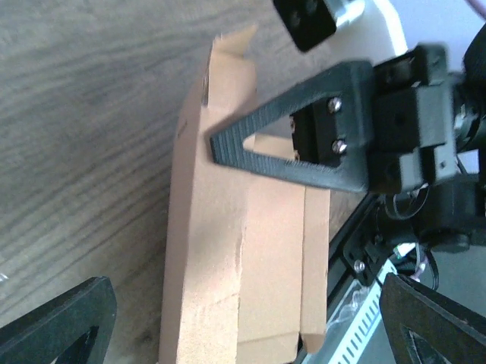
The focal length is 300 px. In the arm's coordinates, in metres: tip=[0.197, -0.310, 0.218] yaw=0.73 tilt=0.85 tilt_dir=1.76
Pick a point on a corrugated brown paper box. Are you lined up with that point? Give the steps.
Corrugated brown paper box: pixel (220, 293)
Where the gripper would land if it went straight down: (191, 285)
Gap right in the image ≈ 0.014 m
Gap up in the image ≈ -0.005 m
Image right, in the arm's axes = (cos(yaw), sin(yaw)) = (cos(0.73), sin(0.73)) = (0.745, 0.667)
Image up, in the arm's axes = (-sin(yaw), cos(yaw)) = (-0.667, 0.745)
Move = gap right × image right + gap up × image up = 0.014 × (0.745, 0.667) + (-0.005) × (-0.667, 0.745) = (0.014, 0.006) m
Target = tip + move = (0.197, -0.310) + (0.014, 0.006) = (0.211, -0.304) m
Length of the move = √(0.014² + 0.006²) = 0.015 m
Lined up (within 0.02 m)? 0.015 < 0.02, so yes
